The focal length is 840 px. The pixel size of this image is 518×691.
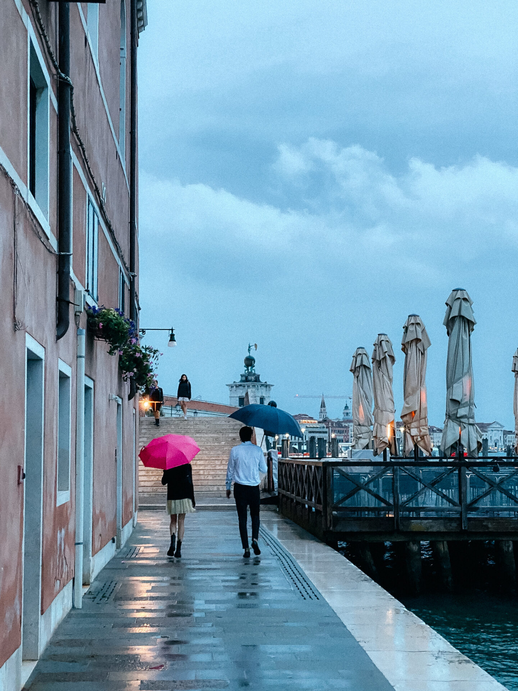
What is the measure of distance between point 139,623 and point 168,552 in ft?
15.2

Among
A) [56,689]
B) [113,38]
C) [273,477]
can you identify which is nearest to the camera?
[56,689]

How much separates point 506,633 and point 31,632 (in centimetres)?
610

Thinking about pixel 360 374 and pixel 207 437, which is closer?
pixel 360 374

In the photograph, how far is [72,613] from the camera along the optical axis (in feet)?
26.7

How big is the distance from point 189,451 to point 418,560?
4023mm

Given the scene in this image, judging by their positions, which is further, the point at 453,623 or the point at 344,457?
the point at 344,457

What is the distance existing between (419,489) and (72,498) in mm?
6445

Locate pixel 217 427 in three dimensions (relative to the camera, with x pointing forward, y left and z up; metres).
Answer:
(31.20, 1.56, -3.05)

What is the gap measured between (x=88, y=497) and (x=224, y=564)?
244 centimetres

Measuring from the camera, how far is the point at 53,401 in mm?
7355

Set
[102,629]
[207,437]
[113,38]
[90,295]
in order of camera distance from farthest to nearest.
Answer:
[207,437] → [113,38] → [90,295] → [102,629]

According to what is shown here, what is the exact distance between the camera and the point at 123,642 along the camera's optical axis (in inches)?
269

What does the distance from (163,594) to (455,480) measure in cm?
578

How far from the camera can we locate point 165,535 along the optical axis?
1529 cm

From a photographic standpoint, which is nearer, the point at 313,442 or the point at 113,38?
the point at 113,38

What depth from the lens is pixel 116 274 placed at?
13.7 m

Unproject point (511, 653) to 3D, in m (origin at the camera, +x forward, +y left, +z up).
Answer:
(8.98, -2.71, -3.30)

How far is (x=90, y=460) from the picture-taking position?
391 inches

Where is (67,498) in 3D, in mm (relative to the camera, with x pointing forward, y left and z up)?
(8031, 1837, -1471)

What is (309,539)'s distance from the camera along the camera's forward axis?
14.1 meters

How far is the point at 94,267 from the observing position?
414 inches

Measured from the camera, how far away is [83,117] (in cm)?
940
